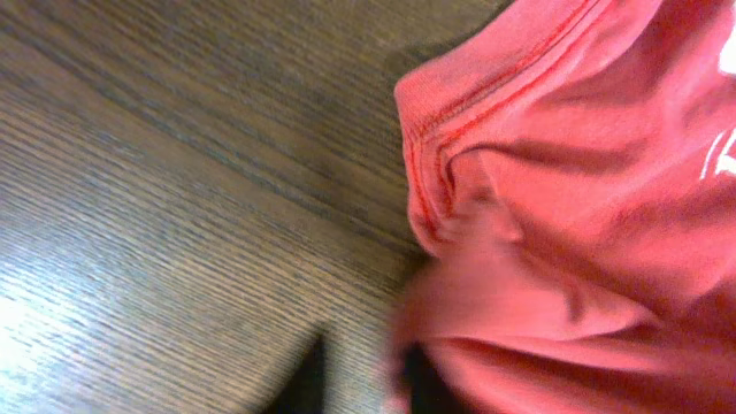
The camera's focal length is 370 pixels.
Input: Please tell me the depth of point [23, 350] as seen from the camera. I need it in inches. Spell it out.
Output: Five inches.
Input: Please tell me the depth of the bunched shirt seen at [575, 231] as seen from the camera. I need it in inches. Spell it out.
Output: Five inches.
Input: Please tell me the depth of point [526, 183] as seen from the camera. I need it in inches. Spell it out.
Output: Five inches.
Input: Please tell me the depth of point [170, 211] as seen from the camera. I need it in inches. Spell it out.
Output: Five inches.
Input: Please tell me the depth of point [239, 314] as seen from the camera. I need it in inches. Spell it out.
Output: Five inches.
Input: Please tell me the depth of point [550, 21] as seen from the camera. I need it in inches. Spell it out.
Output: Five inches.
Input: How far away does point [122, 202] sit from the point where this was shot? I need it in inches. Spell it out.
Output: Five inches.
